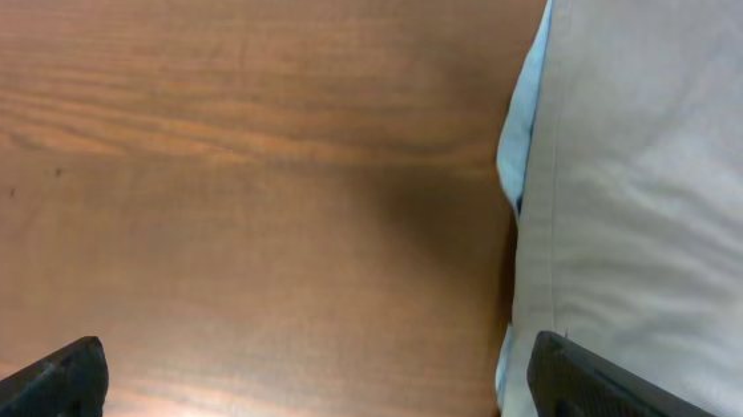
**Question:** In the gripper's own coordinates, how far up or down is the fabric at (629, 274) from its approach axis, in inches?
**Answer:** 3.0 inches down.

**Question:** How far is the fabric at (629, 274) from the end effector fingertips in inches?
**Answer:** 10.5 inches.

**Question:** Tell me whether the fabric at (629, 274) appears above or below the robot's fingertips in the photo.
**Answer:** Above.

